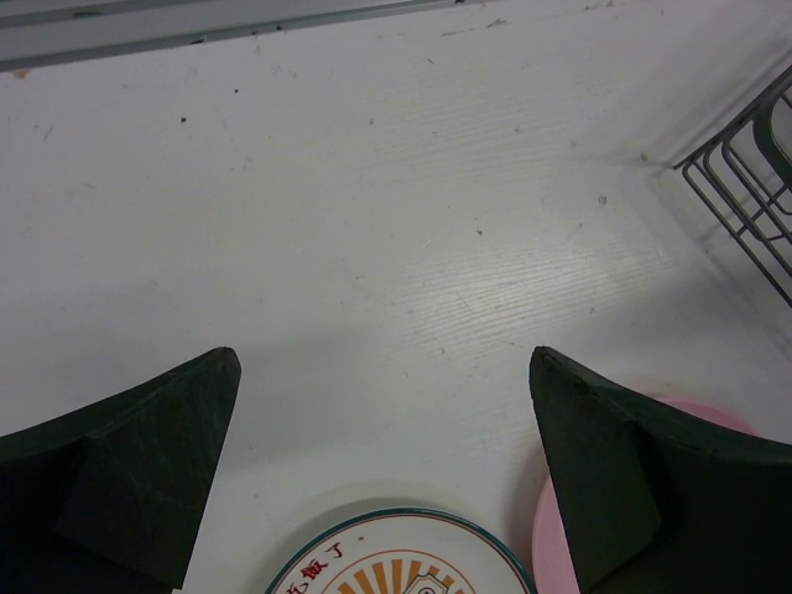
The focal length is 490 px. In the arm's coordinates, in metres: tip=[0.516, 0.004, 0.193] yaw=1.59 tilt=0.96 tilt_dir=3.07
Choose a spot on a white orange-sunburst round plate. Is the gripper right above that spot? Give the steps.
White orange-sunburst round plate: pixel (400, 550)
Going straight down, the gripper lands at: (360, 346)
Gap right in the picture ≈ 0.026 m
Gap up in the picture ≈ -0.137 m
Picture right, in the arm's axes = (cos(yaw), sin(yaw)) = (cos(1.59), sin(1.59)) = (-0.019, 1.000)
Picture up, in the arm's axes = (-sin(yaw), cos(yaw)) = (-1.000, -0.019)
Move = gap right * picture right + gap up * picture up = 0.026 * (-0.019, 1.000) + (-0.137) * (-1.000, -0.019) = (0.137, 0.029) m
Target = tip + move = (0.516, 0.004) + (0.137, 0.029) = (0.653, 0.033) m
Distance to move = sqrt(0.137^2 + 0.029^2) = 0.140 m
Lined up (within 0.02 m)? 0.140 >= 0.02, so no
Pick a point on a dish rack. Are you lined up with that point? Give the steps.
Dish rack: pixel (738, 172)
Going straight down, the gripper lands at: (360, 346)
Gap right in the picture ≈ 0.280 m
Gap up in the picture ≈ 0.127 m
Picture right, in the arm's axes = (cos(yaw), sin(yaw)) = (cos(1.59), sin(1.59)) = (-0.019, 1.000)
Picture up, in the arm's axes = (-sin(yaw), cos(yaw)) = (-1.000, -0.019)
Move = gap right * picture right + gap up * picture up = 0.280 * (-0.019, 1.000) + 0.127 * (-1.000, -0.019) = (-0.132, 0.278) m
Target = tip + move = (0.516, 0.004) + (-0.132, 0.278) = (0.384, 0.282) m
Distance to move = sqrt((-0.132)^2 + 0.278^2) = 0.308 m
Lined up (within 0.02 m)? 0.308 >= 0.02, so no
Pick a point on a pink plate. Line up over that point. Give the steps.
Pink plate: pixel (553, 572)
Going straight down, the gripper lands at: (360, 346)
Gap right in the picture ≈ 0.130 m
Gap up in the picture ≈ -0.155 m
Picture right, in the arm's axes = (cos(yaw), sin(yaw)) = (cos(1.59), sin(1.59)) = (-0.019, 1.000)
Picture up, in the arm's axes = (-sin(yaw), cos(yaw)) = (-1.000, -0.019)
Move = gap right * picture right + gap up * picture up = 0.130 * (-0.019, 1.000) + (-0.155) * (-1.000, -0.019) = (0.153, 0.133) m
Target = tip + move = (0.516, 0.004) + (0.153, 0.133) = (0.669, 0.137) m
Distance to move = sqrt(0.153^2 + 0.133^2) = 0.203 m
Lined up already (within 0.02 m)? 0.203 >= 0.02, so no
